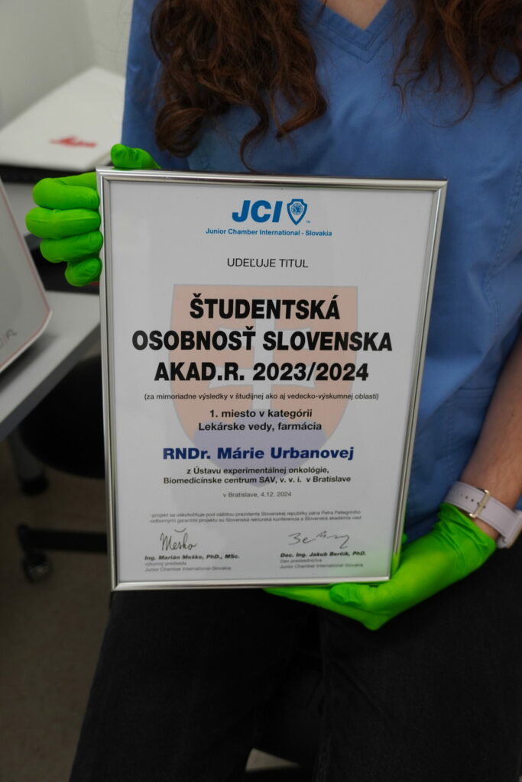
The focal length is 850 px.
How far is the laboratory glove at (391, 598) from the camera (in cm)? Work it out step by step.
Edges: (267, 591), (495, 542)
Physical size ≈ 18.2 cm
Size in pixels = √((495 - 267)² + (591 - 542)²) = 233 px
Depth = focal length · physical size / size in pixels = 850 · 18.2 / 233 = 66.4 cm
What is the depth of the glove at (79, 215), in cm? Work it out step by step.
Edges: (142, 149), (70, 285)
Physical size ≈ 10.4 cm
Size in pixels = √((142 - 70)² + (285 - 149)²) = 154 px
Depth = focal length · physical size / size in pixels = 850 · 10.4 / 154 = 57.4 cm
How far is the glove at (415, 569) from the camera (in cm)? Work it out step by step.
Edges: (267, 590), (495, 543)
Physical size ≈ 18.2 cm
Size in pixels = √((495 - 267)² + (590 - 543)²) = 233 px
Depth = focal length · physical size / size in pixels = 850 · 18.2 / 233 = 66.4 cm
